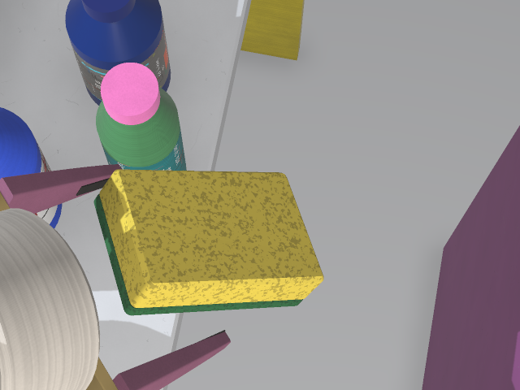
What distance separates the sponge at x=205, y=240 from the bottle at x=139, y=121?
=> 105 mm or so.
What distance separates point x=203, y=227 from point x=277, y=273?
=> 41 mm or so.
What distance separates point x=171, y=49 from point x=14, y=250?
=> 346 mm or so.
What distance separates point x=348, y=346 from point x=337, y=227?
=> 154 mm or so.
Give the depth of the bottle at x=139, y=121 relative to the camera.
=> 618 mm or so.
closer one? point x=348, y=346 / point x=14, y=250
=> Point x=14, y=250 is the nearer one.
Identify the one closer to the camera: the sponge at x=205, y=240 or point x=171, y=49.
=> Looks like the sponge at x=205, y=240.
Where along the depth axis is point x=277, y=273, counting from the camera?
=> Roughly 550 mm.
